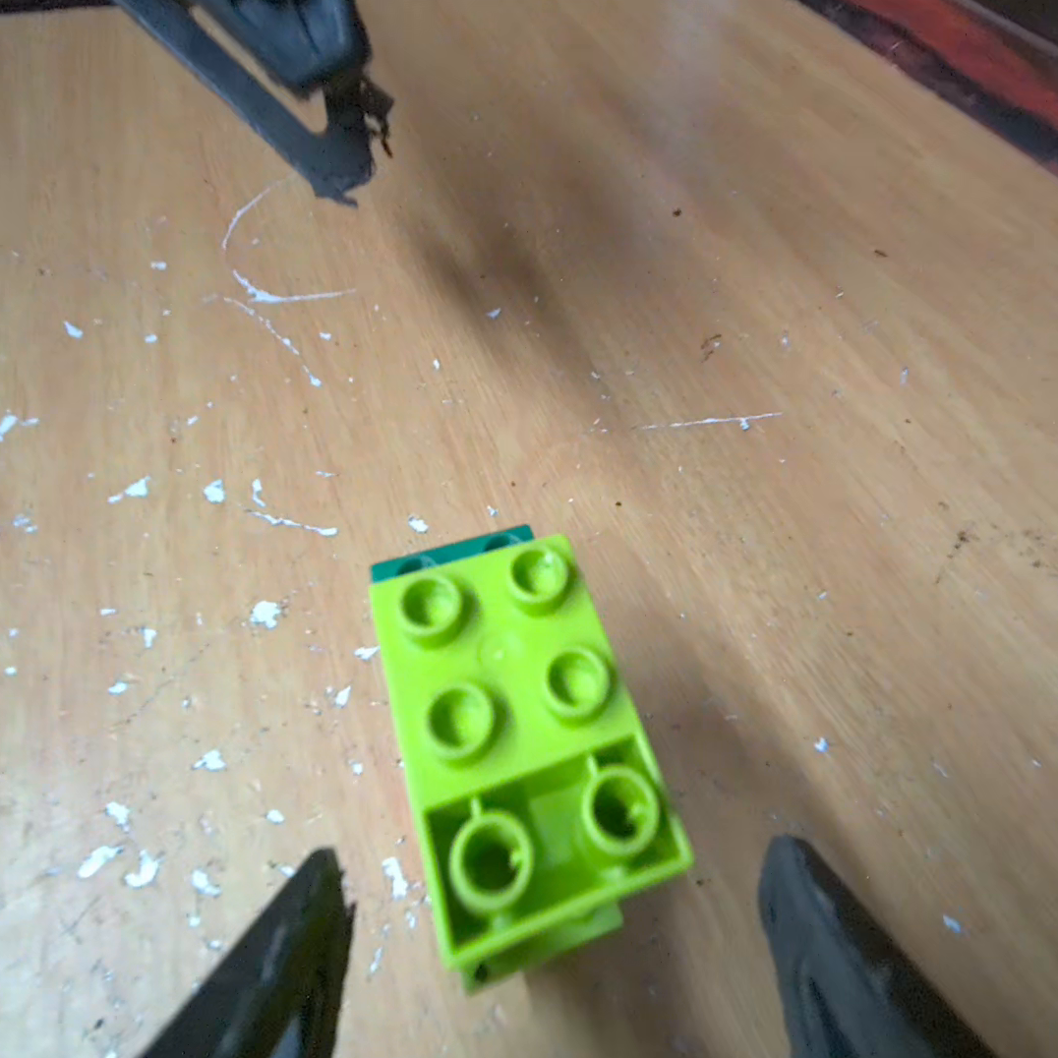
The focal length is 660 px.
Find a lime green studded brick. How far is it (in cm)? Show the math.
Position in the image: (546, 821)
Edges: (406, 780), (643, 731)
Apparent size = sqrt((643 - 406)^2 + (780 - 731)^2) = 242 px
Real size: about 3.4 cm
Depth = focal length * real size / apparent size = 660 * 3.4 / 242 = 9.3 cm
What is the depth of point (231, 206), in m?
0.33
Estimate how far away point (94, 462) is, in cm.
22.8
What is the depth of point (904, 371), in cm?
28.2
